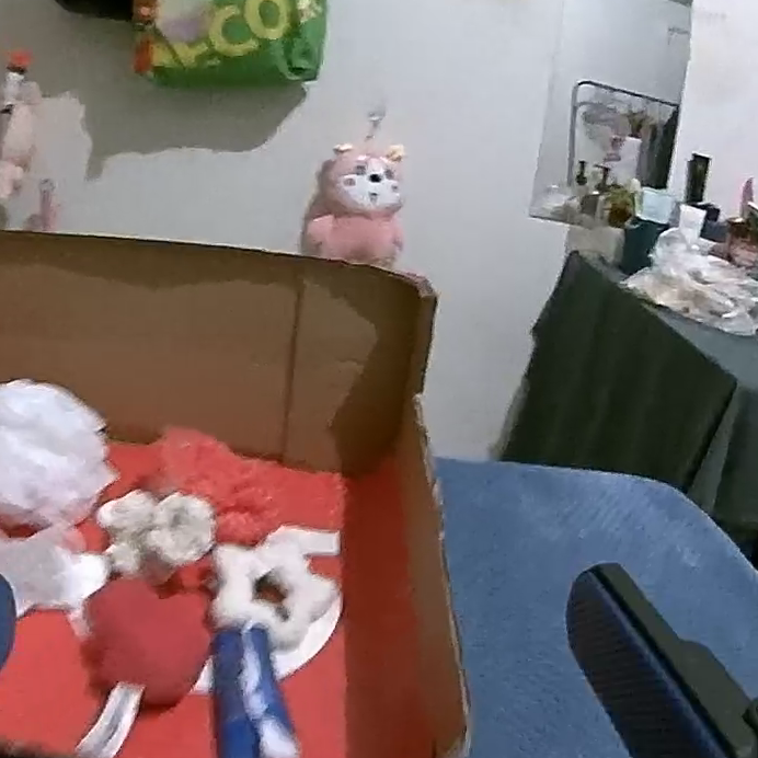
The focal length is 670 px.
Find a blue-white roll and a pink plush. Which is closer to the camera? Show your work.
Blue-white roll: at (253, 696), depth ≈ 24.3 cm
Pink plush: at (360, 205), depth ≈ 118.0 cm
Compare the depths: 24.3 < 118.0
Answer: blue-white roll
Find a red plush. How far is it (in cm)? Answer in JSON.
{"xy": [146, 642], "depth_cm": 24.8}
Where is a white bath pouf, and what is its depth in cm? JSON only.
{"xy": [20, 456], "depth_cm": 31.8}
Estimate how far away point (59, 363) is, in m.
0.42
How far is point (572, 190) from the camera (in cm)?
122.9
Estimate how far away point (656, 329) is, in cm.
86.3
